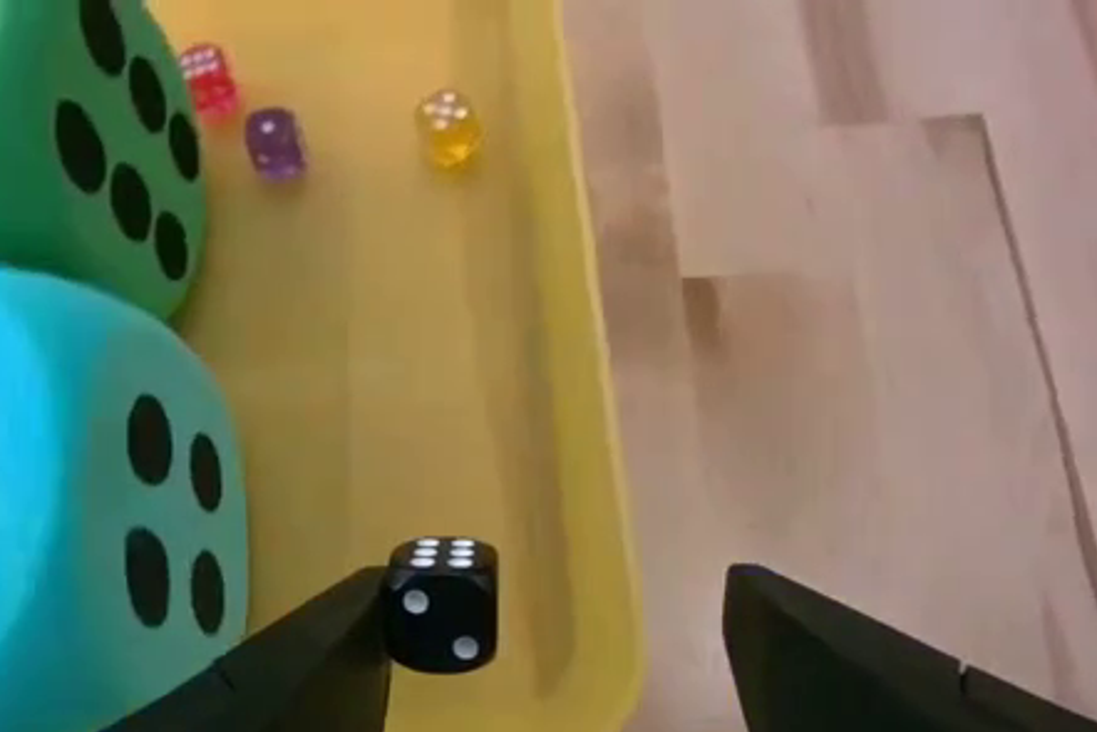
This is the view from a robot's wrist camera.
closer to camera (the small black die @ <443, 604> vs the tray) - The small black die.
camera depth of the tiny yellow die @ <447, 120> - 22 cm.
